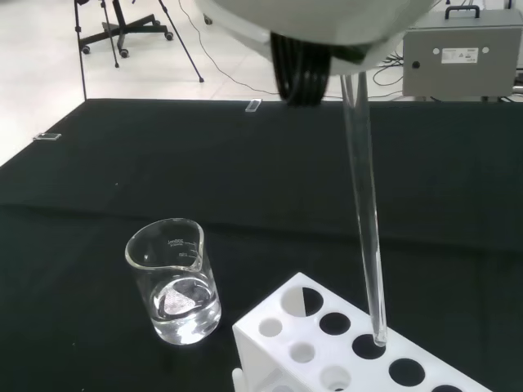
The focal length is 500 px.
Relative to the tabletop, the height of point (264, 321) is three inches.
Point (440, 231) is zero inches above the tabletop.
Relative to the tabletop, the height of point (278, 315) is four inches.
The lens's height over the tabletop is fourteen inches.
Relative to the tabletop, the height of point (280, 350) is four inches.
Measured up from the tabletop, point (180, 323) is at one inch.
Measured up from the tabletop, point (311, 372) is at four inches.
